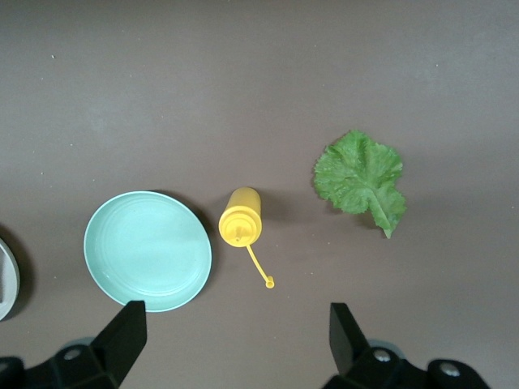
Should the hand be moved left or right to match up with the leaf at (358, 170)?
right
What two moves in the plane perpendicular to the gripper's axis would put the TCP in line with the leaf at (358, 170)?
right by 0.154 m and up by 0.062 m
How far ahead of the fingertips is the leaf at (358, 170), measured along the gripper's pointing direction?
0.302 m
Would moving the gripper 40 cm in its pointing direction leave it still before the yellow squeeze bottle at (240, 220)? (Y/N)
N
